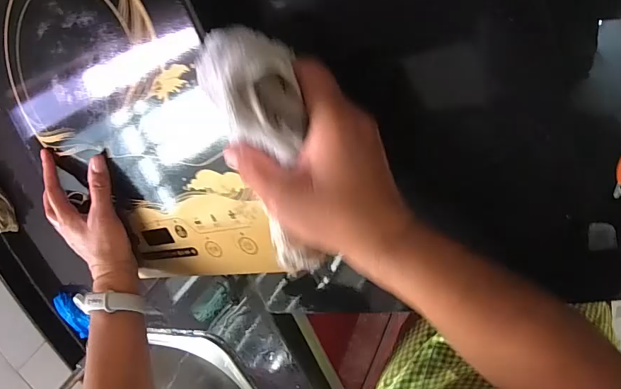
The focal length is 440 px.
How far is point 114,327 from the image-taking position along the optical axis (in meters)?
0.358

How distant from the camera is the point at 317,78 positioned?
0.242 meters

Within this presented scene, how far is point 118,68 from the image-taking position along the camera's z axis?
0.304m

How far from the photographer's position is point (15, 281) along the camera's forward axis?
0.704m

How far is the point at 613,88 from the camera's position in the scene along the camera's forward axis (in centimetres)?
45.9

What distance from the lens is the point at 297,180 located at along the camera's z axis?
9.24 inches

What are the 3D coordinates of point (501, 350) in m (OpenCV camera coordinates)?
(0.113, 0.087, 0.226)

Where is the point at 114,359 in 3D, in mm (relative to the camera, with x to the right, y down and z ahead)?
(-178, 146, 346)

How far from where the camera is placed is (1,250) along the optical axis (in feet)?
2.270

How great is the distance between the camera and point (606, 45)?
1.578 feet

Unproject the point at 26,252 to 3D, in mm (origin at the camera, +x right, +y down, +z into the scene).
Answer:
(-546, 98, 707)

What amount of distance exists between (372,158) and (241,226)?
0.462ft

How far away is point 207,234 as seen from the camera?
356 mm
